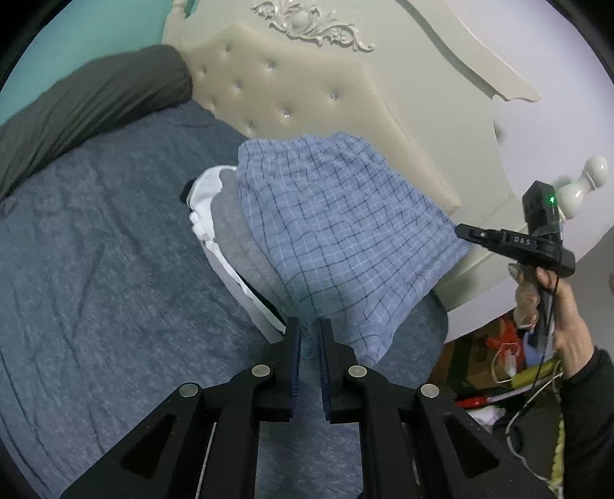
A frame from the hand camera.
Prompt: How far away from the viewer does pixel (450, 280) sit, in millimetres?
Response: 481 mm

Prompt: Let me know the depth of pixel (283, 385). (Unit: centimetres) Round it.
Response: 7 cm

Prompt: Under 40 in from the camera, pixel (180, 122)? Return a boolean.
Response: true

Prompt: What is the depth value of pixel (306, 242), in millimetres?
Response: 163 mm

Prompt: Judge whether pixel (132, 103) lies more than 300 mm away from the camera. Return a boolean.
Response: true

